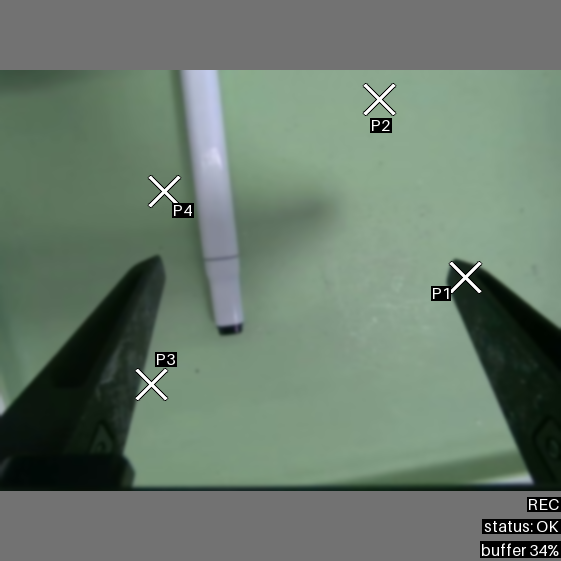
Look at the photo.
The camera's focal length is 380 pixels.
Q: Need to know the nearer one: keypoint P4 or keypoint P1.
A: The nearer one is keypoint P1.
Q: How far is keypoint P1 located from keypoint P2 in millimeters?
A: About 107 millimeters, straight-line.
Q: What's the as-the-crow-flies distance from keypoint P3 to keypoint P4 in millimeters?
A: Around 97 millimeters, point to point.
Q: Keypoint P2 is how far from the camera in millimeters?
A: 177 millimeters or so.
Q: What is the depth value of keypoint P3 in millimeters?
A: About 194 millimeters from the camera.
